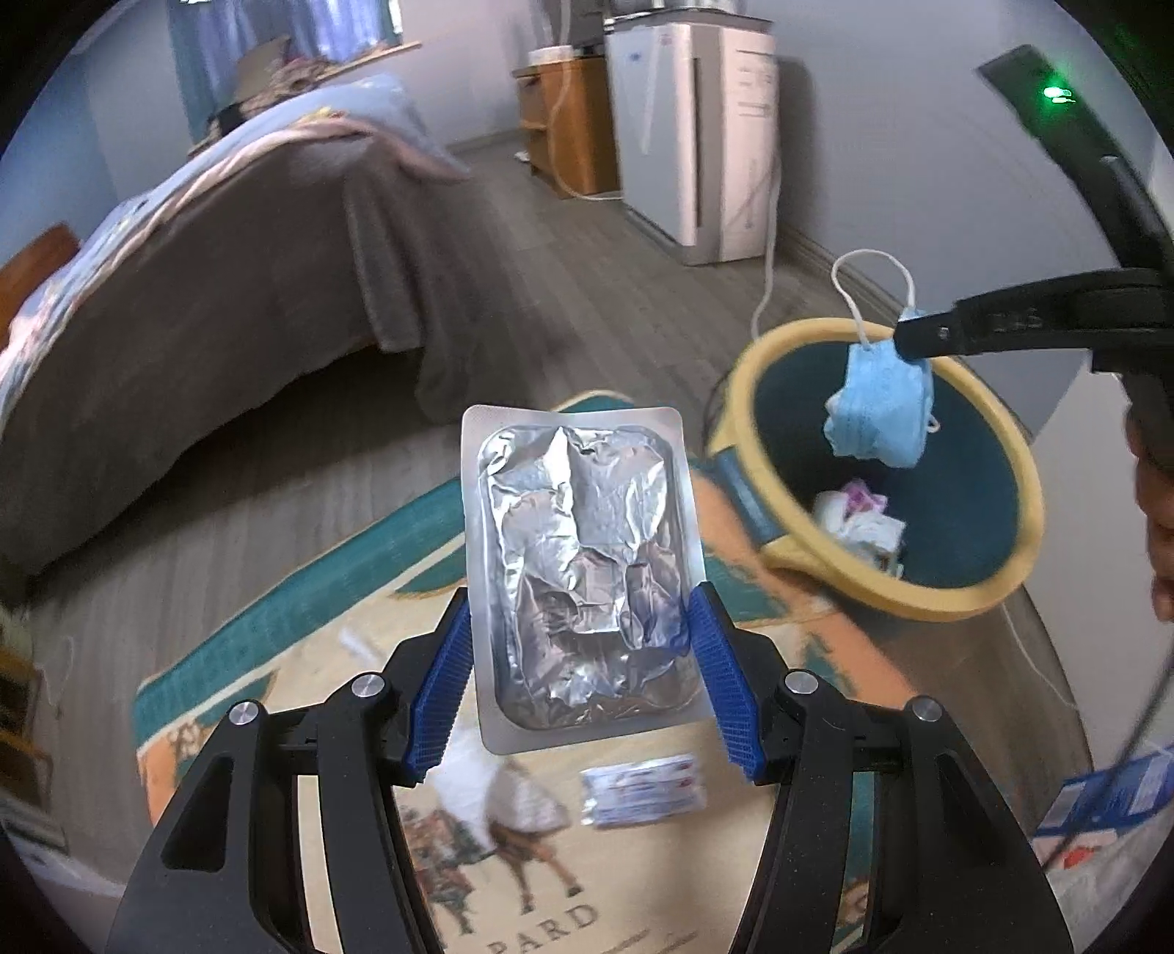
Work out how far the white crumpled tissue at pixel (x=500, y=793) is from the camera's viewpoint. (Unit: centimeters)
about 16 cm
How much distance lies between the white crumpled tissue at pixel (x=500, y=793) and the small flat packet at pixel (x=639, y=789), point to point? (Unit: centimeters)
about 6 cm
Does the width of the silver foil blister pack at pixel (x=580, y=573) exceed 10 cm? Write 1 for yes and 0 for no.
0
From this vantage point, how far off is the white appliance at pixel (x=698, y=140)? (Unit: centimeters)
about 69 cm
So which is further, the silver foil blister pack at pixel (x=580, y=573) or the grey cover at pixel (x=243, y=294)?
the grey cover
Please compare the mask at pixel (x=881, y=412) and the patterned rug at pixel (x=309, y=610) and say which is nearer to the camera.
the mask
